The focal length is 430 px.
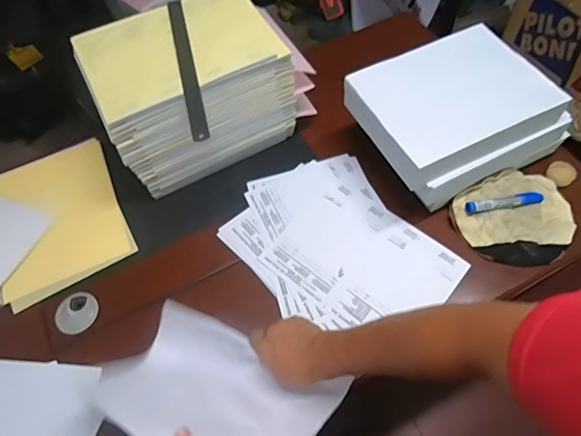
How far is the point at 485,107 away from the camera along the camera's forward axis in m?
0.716

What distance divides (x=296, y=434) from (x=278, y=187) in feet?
1.374

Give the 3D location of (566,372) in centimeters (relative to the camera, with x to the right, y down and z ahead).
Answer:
(16.5, 9.2, 25.5)

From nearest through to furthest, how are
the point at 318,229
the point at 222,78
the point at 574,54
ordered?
the point at 222,78, the point at 318,229, the point at 574,54

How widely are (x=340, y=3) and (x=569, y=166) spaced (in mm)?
1606

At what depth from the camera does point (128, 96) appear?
0.648m

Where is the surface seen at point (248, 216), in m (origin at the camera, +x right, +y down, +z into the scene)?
(-0.076, -0.003, 0.765)

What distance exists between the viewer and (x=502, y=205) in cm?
70.9

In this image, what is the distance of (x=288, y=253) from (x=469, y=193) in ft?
1.086

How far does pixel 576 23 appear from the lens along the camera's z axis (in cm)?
115.4

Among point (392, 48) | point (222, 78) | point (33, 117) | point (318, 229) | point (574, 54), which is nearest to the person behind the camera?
point (222, 78)

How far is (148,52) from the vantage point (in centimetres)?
67.6

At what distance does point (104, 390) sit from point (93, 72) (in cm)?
49.3

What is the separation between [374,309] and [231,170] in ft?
1.470

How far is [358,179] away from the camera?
786mm

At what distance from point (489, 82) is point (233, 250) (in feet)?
1.709

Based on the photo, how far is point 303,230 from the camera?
741 millimetres

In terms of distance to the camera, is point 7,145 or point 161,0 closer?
point 161,0

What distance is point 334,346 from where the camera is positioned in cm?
49.0

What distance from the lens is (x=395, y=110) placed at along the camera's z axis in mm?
760

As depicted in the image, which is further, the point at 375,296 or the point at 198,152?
the point at 198,152

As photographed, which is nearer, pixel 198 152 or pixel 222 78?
pixel 222 78

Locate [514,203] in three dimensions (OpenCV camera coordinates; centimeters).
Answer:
(37.9, -2.5, 71.5)
